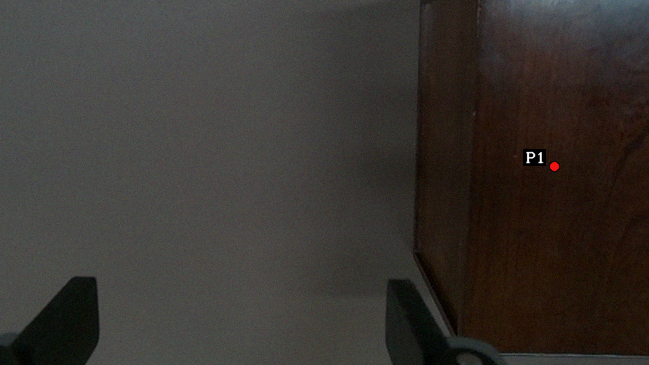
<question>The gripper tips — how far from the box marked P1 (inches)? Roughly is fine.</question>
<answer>14 inches</answer>
